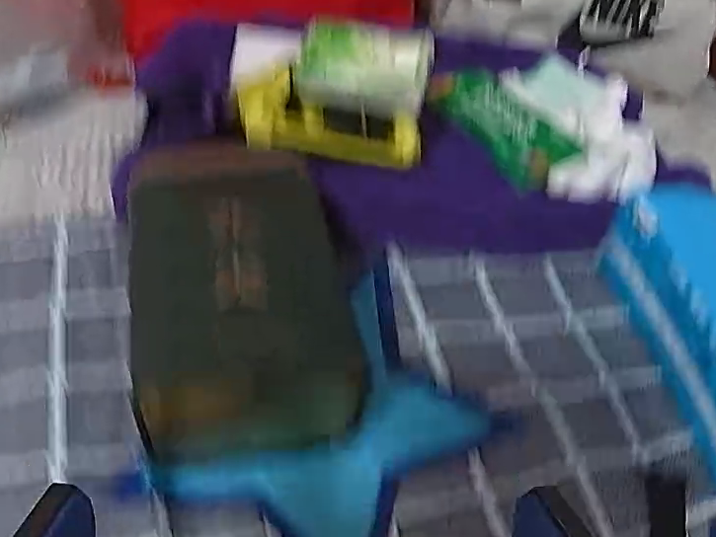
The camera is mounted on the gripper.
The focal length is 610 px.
With sorted(objs, key=lambda o: o.x), would the green sachet at 495,125 appear before or after a detection at the image's centre column?
after
If you cut the photo vertically between the green sachet at 495,125 and the green tissue pack, would the green tissue pack be on the left-hand piece?
yes
If the dark green tin at 237,287 must leave the photo by the nearest side, which way does it travel, left or right?
left
Where, right or left, would the dark green tin at 237,287 be in a left-right mirrored copy of the picture?
right
